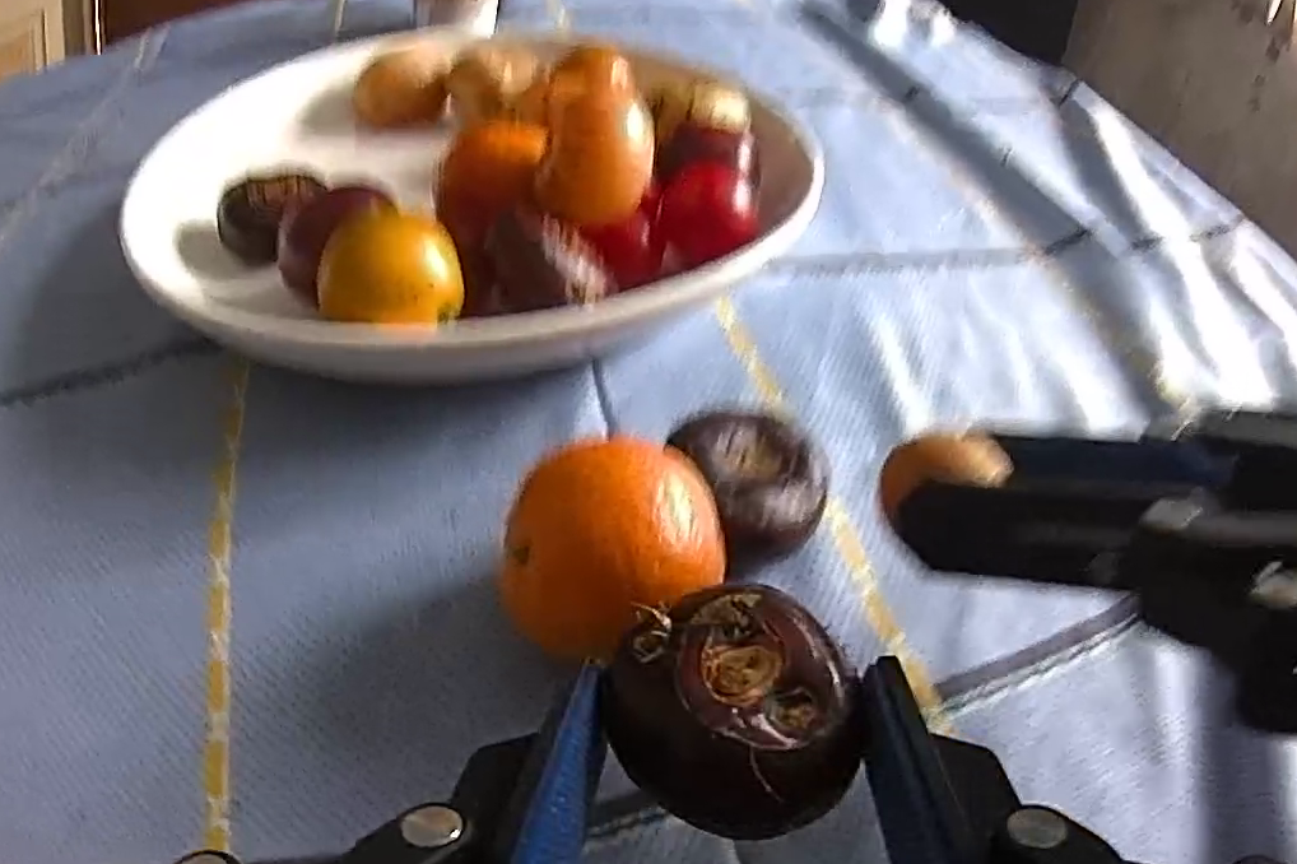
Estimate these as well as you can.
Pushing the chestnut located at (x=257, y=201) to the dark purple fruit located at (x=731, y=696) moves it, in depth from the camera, closer
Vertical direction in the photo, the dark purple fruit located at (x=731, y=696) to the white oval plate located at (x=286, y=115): up.
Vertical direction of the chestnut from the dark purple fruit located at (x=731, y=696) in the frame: up
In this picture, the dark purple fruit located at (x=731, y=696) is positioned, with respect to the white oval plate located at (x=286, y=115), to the right.
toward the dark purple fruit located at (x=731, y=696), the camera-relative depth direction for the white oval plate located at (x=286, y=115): closer
